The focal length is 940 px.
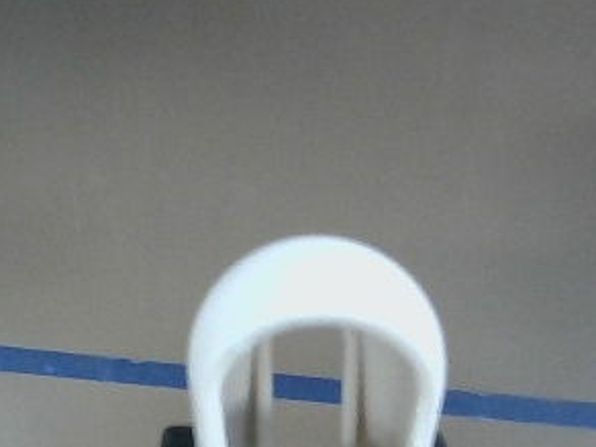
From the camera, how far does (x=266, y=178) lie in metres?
0.259

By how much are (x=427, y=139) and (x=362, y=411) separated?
0.124 m

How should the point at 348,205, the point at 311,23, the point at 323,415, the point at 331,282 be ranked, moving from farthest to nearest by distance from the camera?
the point at 323,415 > the point at 348,205 > the point at 311,23 > the point at 331,282

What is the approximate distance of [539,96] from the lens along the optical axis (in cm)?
24.9

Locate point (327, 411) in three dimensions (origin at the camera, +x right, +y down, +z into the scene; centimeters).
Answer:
(0.9, 5.8, 28.9)

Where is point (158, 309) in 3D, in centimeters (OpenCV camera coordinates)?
(-4.2, 2.5, 27.7)

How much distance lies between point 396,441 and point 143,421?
0.580ft

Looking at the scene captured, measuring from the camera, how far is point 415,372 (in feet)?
0.413

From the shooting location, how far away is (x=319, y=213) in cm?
26.4

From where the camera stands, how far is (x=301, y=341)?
0.283m

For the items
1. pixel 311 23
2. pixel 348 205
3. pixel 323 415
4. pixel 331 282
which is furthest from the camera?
pixel 323 415

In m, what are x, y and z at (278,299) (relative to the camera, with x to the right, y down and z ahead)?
(-0.002, 0.010, 0.120)

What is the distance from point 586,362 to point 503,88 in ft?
0.289

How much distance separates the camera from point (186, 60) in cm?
24.6

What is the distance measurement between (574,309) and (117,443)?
14.6 cm

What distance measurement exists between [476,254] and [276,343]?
64 millimetres

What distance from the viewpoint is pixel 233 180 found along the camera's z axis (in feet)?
0.853

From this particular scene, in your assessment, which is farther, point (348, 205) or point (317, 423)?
point (317, 423)

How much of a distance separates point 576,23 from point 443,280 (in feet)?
0.253

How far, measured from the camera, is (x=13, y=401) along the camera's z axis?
293mm

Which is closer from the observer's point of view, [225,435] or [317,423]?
[225,435]

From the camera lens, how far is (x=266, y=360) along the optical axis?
0.138 meters

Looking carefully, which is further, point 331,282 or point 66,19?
point 66,19
